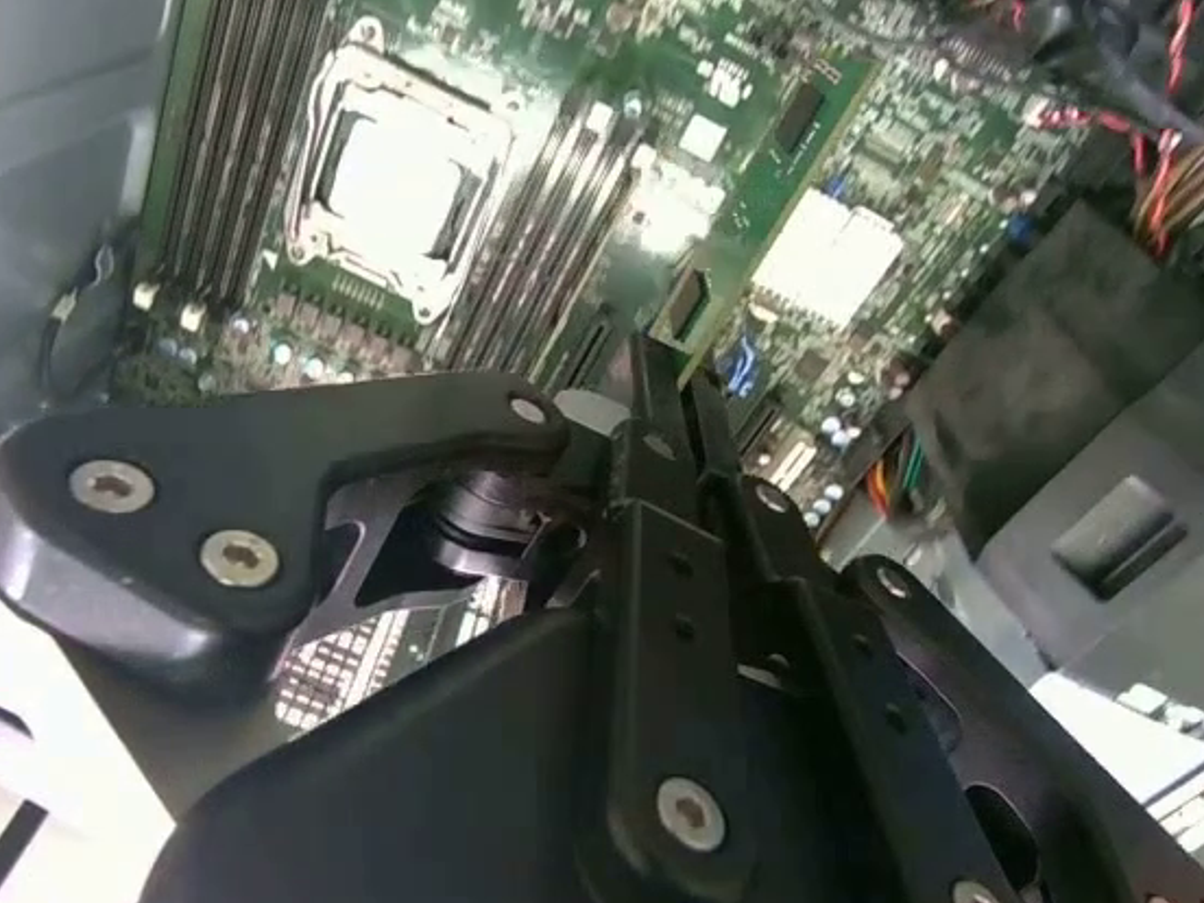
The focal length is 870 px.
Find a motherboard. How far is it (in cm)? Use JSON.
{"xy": [459, 142], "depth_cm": 31.8}
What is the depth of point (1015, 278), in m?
0.305
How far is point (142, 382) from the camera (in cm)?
39.7
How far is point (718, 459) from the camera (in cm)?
13.9
